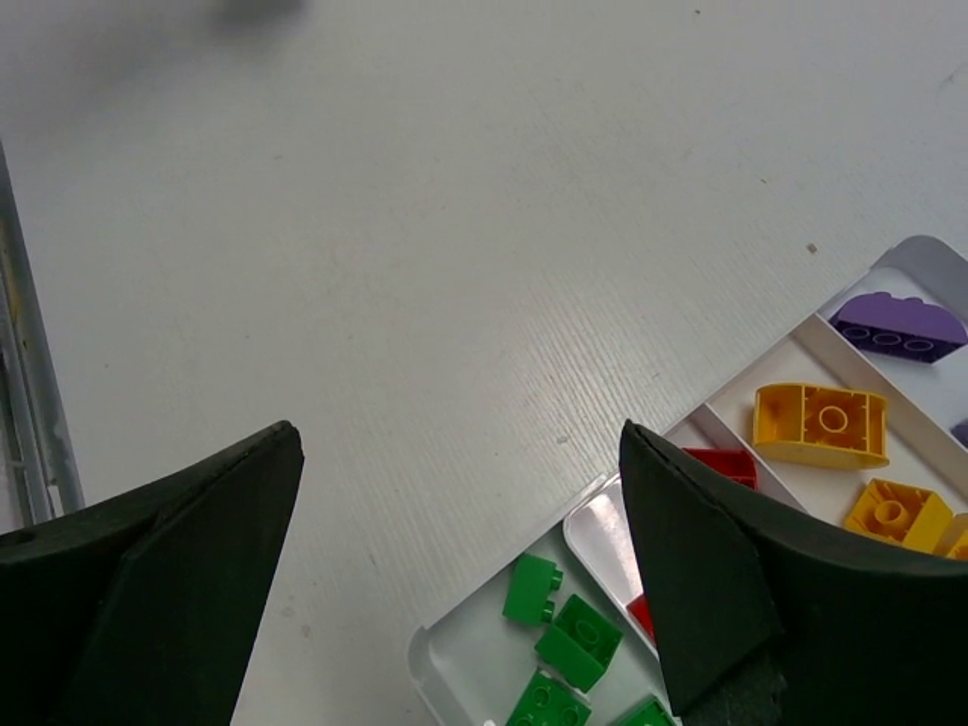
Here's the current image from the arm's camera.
Q1. Quick check: the green lego at (580, 643) wider than 0.06 m?
A1. No

Q2. I want to know how far the tray at (472, 658) is from the camera. (in m)
A2. 0.313

Q3. Distance between the tray at (472, 658) and the green brick at (549, 704) please
(in m)
A3. 0.049

Q4. what is distance of the green brick at (549, 704) to the camera
(in m)
A4. 0.284

